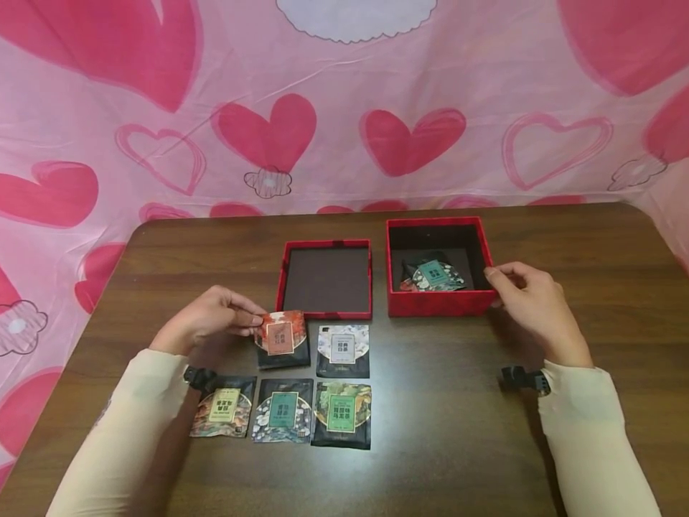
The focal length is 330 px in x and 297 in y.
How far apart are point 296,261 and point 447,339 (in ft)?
0.964

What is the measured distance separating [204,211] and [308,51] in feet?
1.369

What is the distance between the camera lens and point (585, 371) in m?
0.347

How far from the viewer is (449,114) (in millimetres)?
476

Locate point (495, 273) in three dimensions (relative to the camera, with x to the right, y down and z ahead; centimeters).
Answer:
(20.1, 2.2, 44.8)

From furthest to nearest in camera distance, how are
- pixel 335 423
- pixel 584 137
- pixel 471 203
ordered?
pixel 471 203 > pixel 584 137 > pixel 335 423

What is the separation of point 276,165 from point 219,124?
11.2 centimetres

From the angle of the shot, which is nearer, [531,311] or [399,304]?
[531,311]

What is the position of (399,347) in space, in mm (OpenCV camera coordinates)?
(84, 149, 507)

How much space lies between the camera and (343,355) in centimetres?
50.4

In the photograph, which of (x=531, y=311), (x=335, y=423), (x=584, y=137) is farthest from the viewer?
(x=584, y=137)

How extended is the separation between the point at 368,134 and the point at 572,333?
0.395 meters

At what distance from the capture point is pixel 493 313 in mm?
520

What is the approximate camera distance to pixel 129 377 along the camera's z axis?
0.372 metres

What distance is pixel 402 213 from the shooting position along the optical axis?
2.167ft

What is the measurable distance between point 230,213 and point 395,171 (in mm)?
354

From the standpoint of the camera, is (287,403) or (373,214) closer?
(287,403)

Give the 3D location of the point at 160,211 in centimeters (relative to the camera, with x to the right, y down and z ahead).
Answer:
(-38.8, -11.0, 69.4)

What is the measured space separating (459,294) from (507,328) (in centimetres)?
11.5

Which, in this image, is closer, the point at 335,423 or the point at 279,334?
the point at 335,423

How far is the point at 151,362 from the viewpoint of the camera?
0.379m

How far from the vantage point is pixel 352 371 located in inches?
19.35

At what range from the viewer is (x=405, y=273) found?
57.5cm
